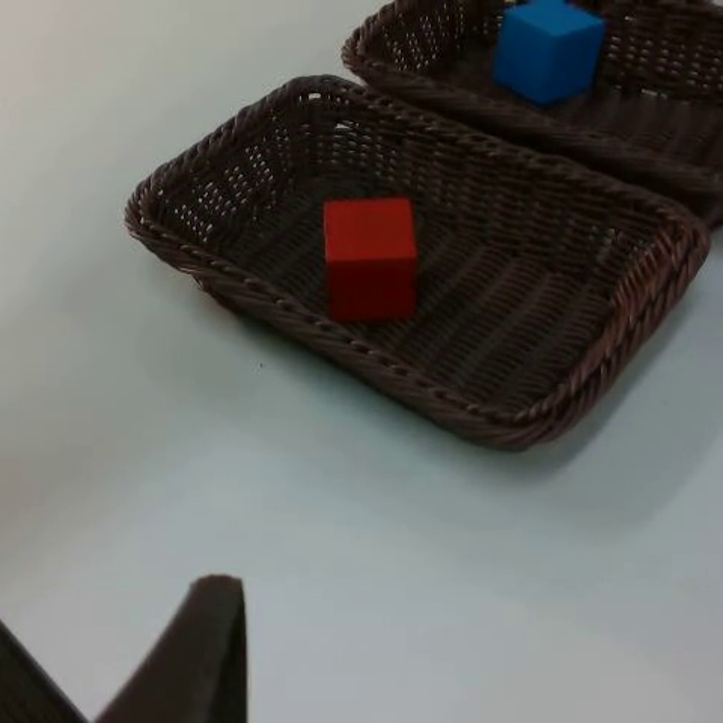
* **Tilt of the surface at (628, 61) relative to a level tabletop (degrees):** 70
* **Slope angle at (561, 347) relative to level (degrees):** 2
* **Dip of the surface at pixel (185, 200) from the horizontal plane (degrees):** 69
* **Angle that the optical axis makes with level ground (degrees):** 47
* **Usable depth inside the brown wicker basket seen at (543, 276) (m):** 0.052
